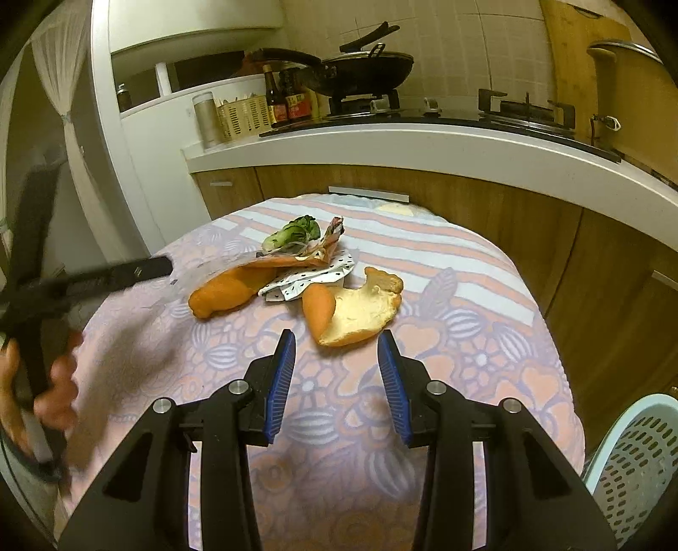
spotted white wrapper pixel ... <313, 275>
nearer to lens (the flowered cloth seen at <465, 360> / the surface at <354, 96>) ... the flowered cloth seen at <465, 360>
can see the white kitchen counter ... yes
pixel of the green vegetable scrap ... <292, 233>
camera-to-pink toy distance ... can't see any pink toy
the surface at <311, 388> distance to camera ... 163 millimetres
